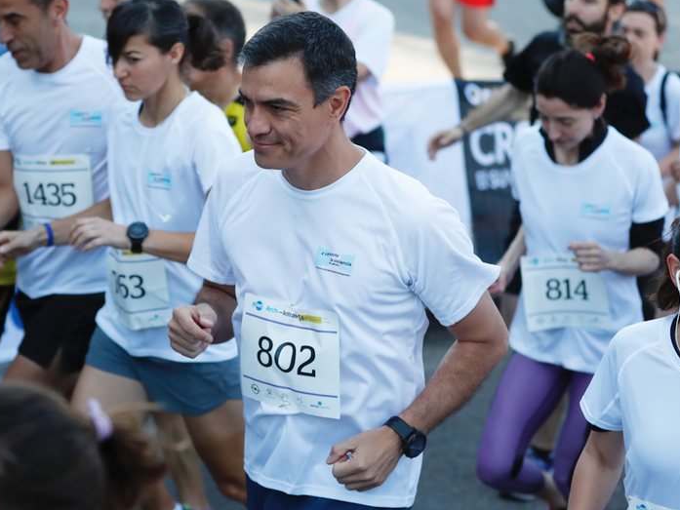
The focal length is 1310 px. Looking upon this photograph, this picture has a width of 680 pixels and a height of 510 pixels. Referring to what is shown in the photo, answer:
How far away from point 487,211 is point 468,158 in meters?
0.34

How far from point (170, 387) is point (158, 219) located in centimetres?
59

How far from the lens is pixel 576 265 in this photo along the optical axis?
4797 millimetres

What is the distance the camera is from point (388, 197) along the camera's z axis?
130 inches

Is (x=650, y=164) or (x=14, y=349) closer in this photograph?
(x=650, y=164)

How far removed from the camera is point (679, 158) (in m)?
6.08

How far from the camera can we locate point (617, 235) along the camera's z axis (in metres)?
4.79

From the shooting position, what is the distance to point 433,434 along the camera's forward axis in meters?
6.18

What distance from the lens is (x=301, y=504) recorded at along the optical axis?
3.46 metres

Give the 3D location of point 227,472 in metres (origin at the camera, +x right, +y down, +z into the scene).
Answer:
(-0.40, 0.77, 4.65)

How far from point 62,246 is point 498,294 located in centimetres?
173

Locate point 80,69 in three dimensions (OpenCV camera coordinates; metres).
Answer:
(-0.98, -0.70, 4.95)

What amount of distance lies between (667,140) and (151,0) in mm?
2939

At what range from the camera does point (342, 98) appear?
3.31 m

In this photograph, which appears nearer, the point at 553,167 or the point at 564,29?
the point at 553,167

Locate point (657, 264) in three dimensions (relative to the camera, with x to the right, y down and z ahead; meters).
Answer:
(1.14, 0.04, 4.74)

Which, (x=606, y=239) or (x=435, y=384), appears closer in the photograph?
(x=435, y=384)

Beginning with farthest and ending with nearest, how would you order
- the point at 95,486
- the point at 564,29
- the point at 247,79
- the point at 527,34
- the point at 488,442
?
the point at 527,34
the point at 564,29
the point at 488,442
the point at 247,79
the point at 95,486

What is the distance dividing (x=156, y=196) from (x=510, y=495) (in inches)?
85.9

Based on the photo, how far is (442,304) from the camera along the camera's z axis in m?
3.33

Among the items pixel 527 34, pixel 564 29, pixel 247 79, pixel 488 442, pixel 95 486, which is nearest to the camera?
pixel 95 486

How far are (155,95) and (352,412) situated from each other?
159 centimetres

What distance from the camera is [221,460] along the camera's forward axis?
183 inches
